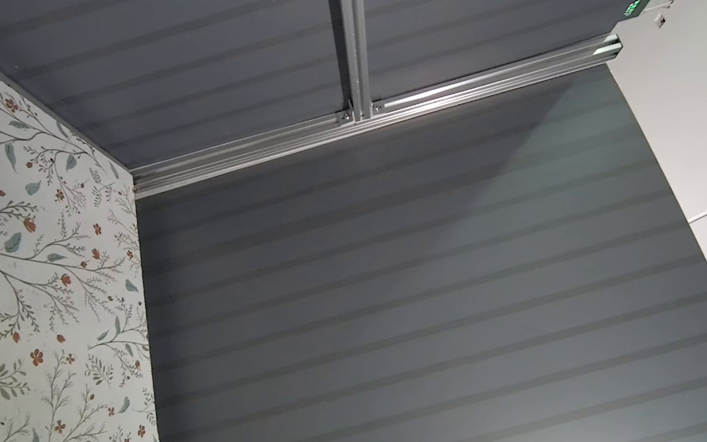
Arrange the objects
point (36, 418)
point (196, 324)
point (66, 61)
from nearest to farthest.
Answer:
point (36, 418) → point (66, 61) → point (196, 324)

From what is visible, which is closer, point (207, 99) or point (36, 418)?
point (36, 418)

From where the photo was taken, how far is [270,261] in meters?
0.69

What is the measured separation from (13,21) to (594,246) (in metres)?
0.86

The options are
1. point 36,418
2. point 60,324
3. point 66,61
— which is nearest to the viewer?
point 36,418

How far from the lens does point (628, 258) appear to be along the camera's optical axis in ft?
2.05

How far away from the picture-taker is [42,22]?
0.47m

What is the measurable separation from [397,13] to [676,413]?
0.69 meters

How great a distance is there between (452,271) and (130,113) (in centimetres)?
58.3

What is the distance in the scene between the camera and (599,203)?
2.171 ft

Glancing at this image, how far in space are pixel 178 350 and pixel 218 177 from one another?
0.32 metres

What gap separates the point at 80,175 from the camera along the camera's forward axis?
22.60 inches

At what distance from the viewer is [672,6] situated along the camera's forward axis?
1864 millimetres

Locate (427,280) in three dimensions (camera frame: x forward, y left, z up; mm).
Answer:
(646, -128, -99)

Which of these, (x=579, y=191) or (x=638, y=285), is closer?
(x=638, y=285)

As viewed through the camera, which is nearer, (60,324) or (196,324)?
(60,324)

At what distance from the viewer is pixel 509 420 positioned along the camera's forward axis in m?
0.56

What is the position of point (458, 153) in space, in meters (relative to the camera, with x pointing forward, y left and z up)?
(0.723, -0.195, 0.114)

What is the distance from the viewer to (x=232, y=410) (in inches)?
23.79

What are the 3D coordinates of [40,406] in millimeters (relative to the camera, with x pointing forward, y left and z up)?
(392, 344, -191)

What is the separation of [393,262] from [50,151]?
1.737 ft

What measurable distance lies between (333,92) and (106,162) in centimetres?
40.3

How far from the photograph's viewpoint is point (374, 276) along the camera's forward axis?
0.66 m
